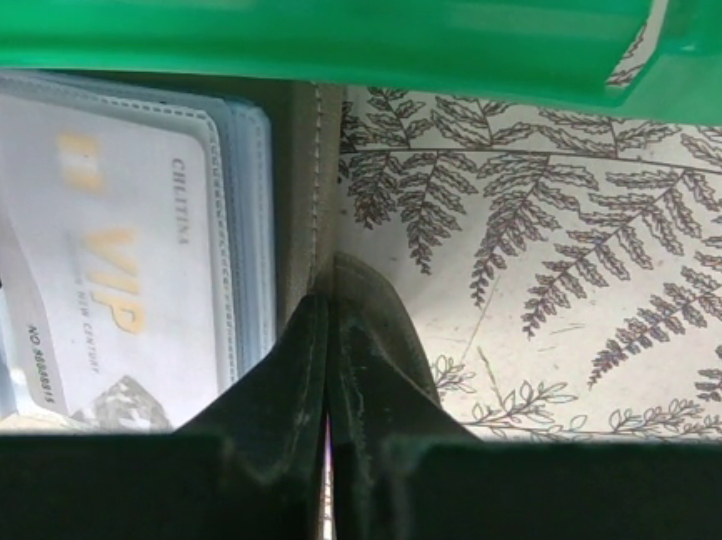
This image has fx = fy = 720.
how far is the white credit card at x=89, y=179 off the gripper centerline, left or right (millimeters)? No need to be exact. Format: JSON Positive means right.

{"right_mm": -45}

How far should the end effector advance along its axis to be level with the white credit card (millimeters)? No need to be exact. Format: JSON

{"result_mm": 11}

